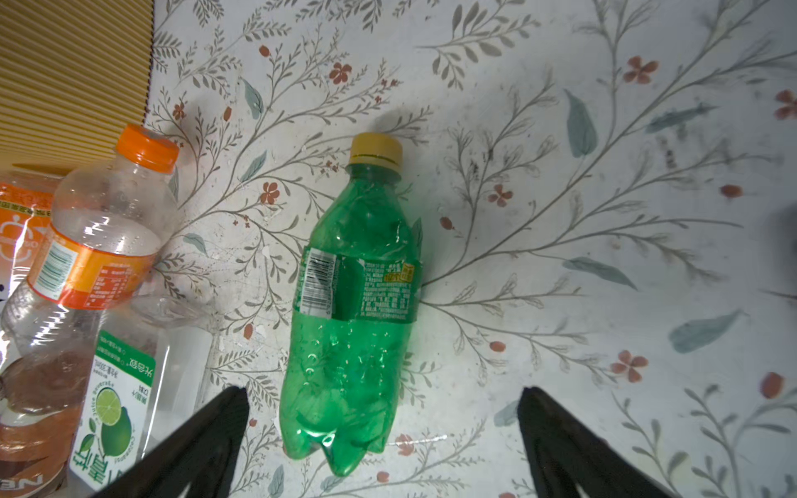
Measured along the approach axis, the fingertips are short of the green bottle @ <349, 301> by 4.9 cm.
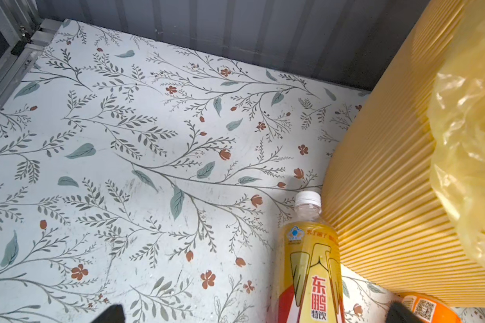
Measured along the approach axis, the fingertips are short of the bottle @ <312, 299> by 10.0 cm.
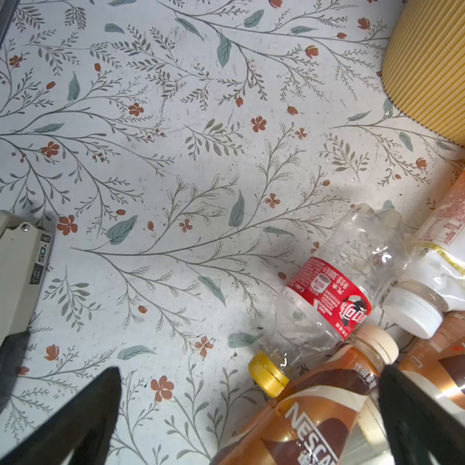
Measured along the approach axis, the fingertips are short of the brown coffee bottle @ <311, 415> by 4.5 cm.
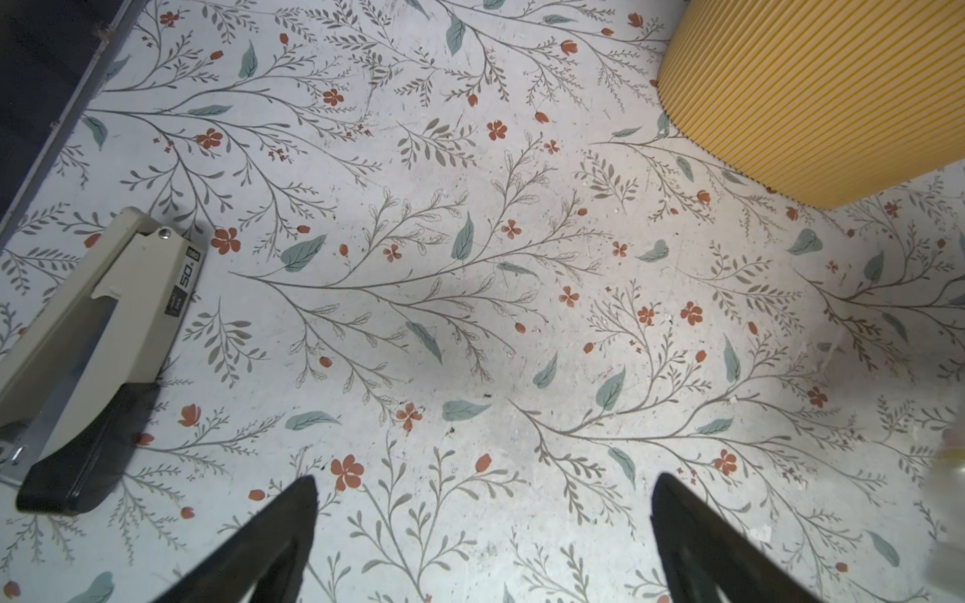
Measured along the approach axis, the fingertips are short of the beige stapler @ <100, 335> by 10.2 cm.
